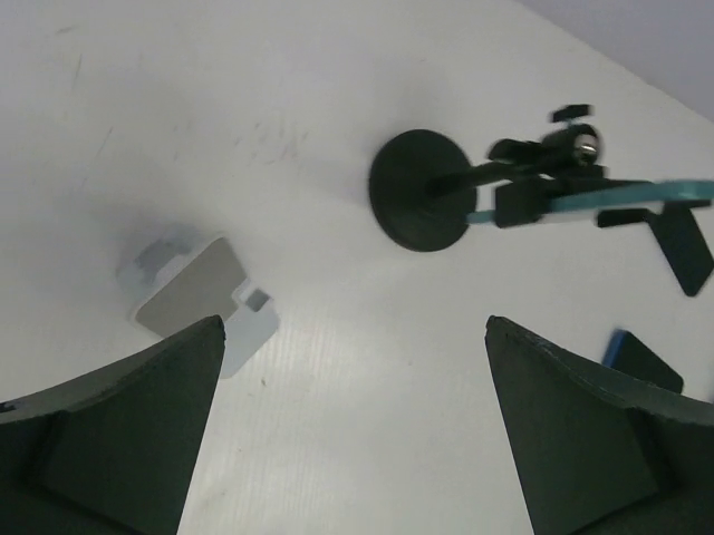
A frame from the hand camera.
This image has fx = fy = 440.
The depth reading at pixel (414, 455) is 405 millimeters.
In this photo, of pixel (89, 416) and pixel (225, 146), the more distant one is pixel (225, 146).
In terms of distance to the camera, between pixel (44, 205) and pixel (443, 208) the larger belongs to pixel (443, 208).
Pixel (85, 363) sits 300 millimeters from the camera.
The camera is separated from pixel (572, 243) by 491 millimeters.
